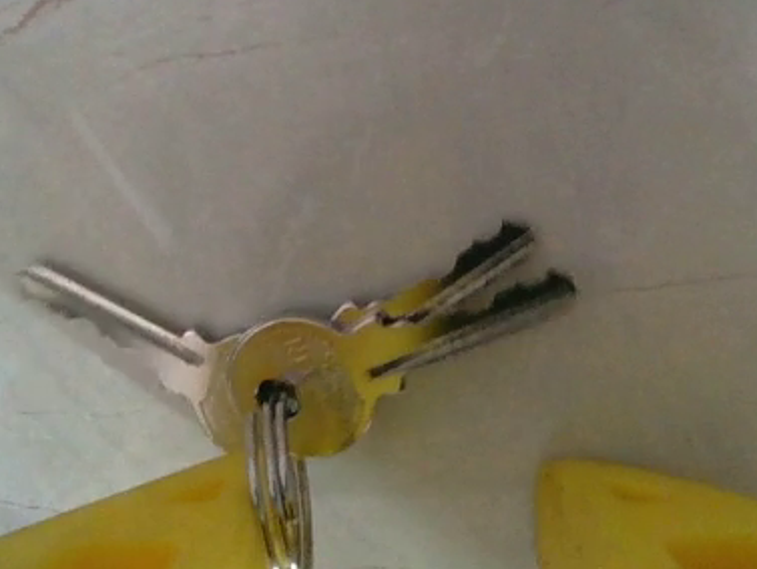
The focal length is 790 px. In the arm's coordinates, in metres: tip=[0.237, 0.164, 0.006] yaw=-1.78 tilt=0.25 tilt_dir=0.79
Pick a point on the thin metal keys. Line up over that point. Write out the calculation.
Thin metal keys: at (298, 378)
Where the gripper would land: (418, 481)
Offset right in the image ≈ -0.013 m
Offset up in the image ≈ 0.016 m
Image right, in the arm's axes = (cos(yaw), sin(yaw)) = (cos(-1.78), sin(-1.78)) = (-0.208, -0.978)
Image up, in the arm's axes = (-sin(yaw), cos(yaw)) = (0.978, -0.208)
Move = offset right × image right + offset up × image up = -0.013 × (-0.208, -0.978) + 0.016 × (0.978, -0.208) = (0.018, 0.009) m
New position = tip + move = (0.237, 0.164) + (0.018, 0.009) = (0.255, 0.173) m
Length of the move = √(0.018² + 0.009²) = 0.02012 m
Lined up before moving (within 0.02 m)? 0.02012 ≥ 0.02, so no
